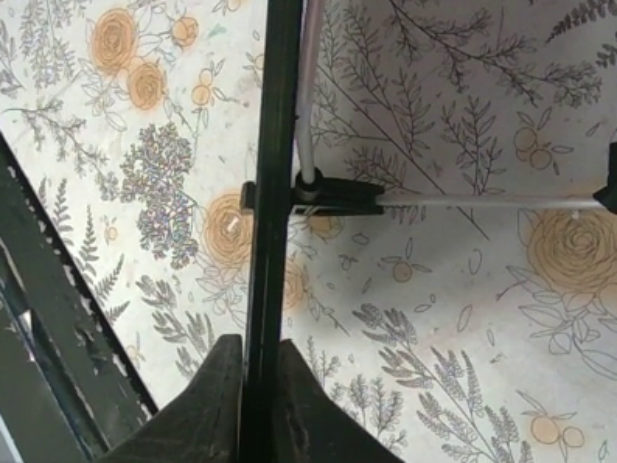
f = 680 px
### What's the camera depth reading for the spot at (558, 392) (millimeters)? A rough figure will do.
275

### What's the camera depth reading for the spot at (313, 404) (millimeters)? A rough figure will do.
100

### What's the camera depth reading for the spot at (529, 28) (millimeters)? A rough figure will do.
287

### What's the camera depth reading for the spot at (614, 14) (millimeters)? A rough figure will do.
271

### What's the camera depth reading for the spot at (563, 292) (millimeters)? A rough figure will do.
276

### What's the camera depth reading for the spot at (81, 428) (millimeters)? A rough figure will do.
411

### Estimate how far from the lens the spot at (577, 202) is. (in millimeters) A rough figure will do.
274

